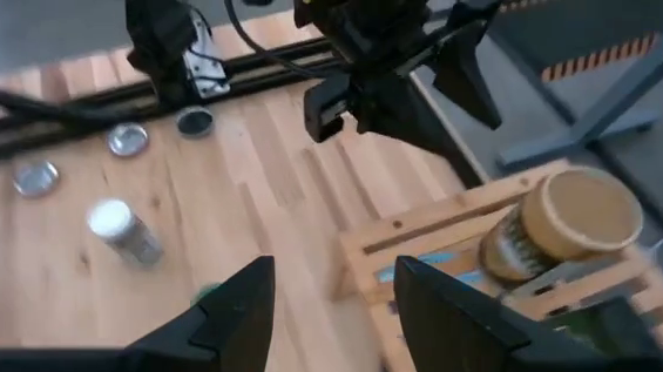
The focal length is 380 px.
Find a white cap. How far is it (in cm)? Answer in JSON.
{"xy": [110, 218], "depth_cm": 41.7}
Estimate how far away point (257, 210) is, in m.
0.544
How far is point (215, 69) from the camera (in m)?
0.633
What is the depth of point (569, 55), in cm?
170.2
